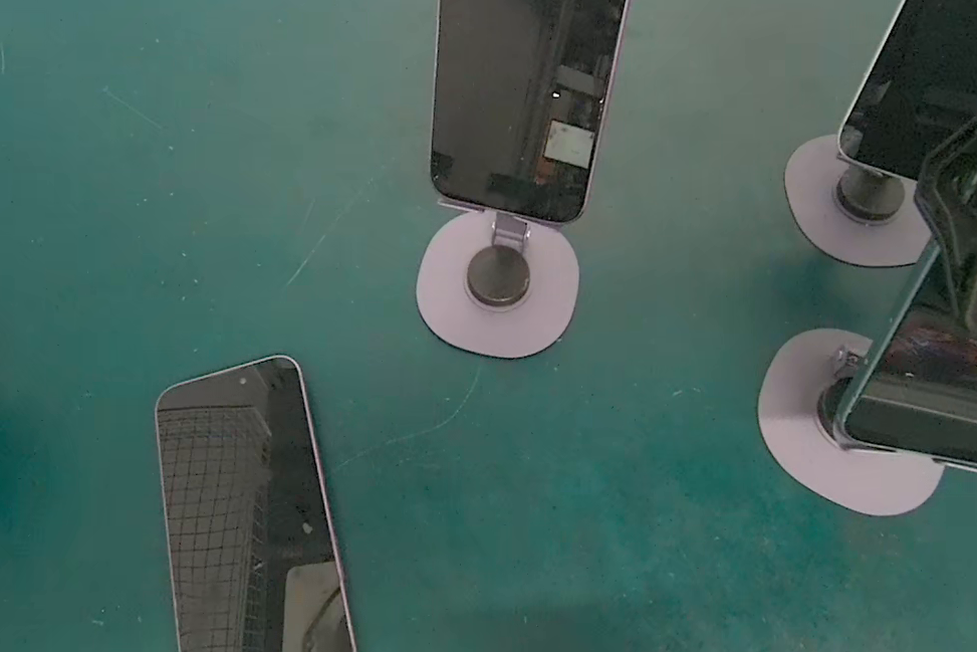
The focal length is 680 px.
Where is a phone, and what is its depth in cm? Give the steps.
Position in the image: (266, 643)
Edges: (170, 557), (333, 531)
Apparent size = sqrt((333 - 170)^2 + (557 - 531)^2) = 165 px
Physical size ≈ 7.0 cm
Distance from the camera = focal length * physical size / apparent size = 680 * 7.0 / 165 = 28.8 cm
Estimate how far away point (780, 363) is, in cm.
32.4
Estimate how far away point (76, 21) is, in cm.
44.0
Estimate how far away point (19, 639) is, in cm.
28.7
